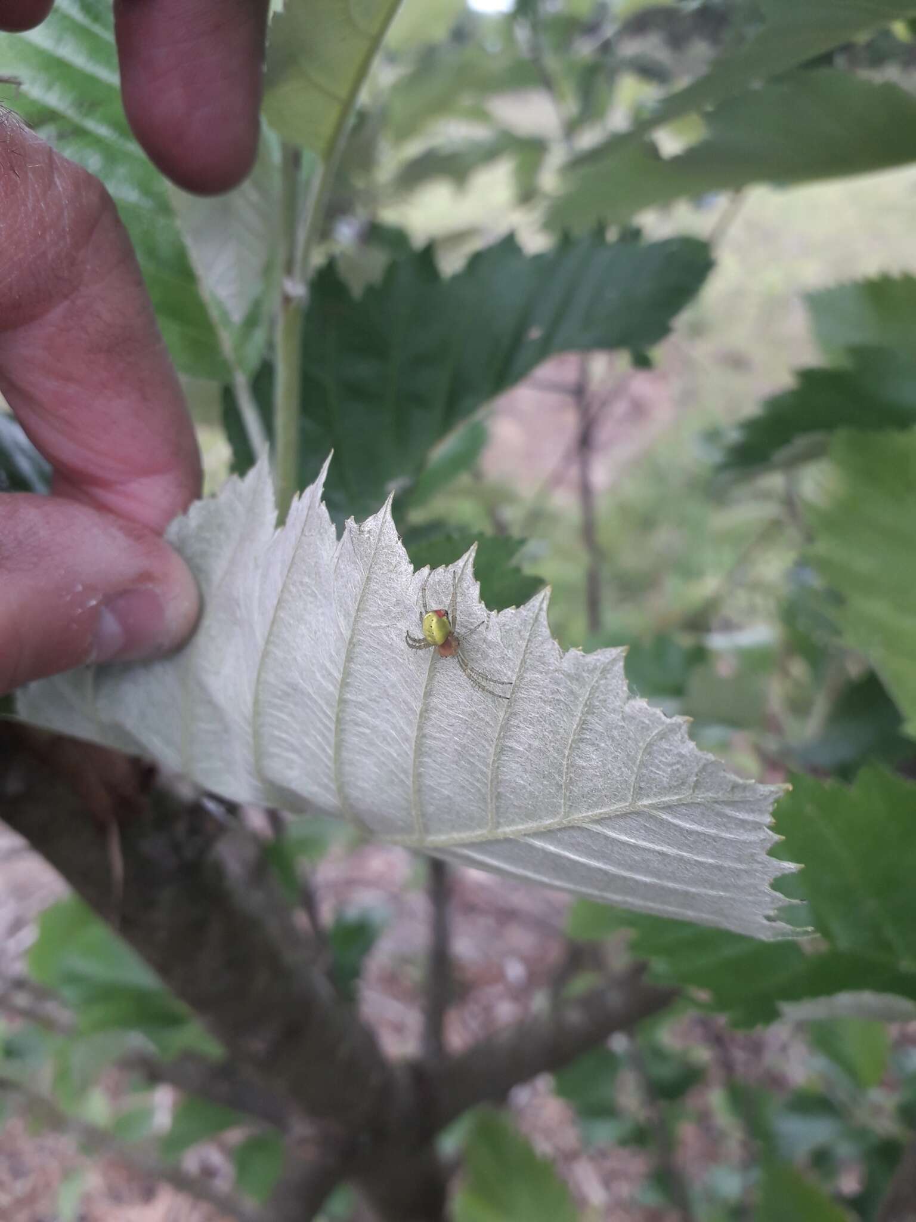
Compare the depth of the green leaf at (461, 346) and the green spider; which is closer to the camera?
green spider

What's the grasp width for the green spider? (in millimeters) Number only.
8

how long is the green spider
(in millimeters) Number only.
13

